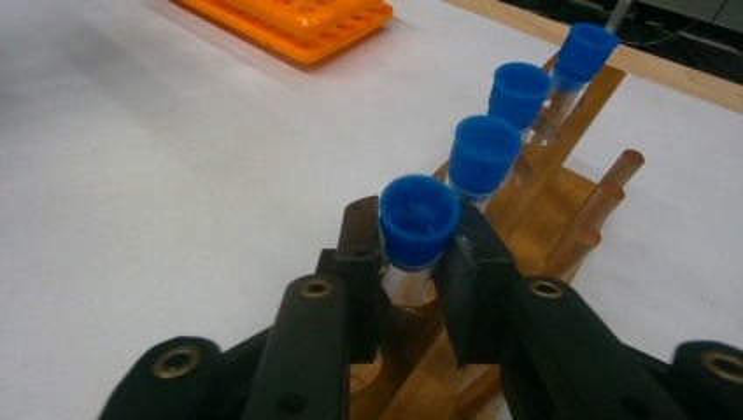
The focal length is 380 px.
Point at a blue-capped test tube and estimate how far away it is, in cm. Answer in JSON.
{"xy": [419, 205], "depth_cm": 8.9}
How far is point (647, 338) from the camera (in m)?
0.189
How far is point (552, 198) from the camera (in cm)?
22.8
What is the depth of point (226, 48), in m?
0.352
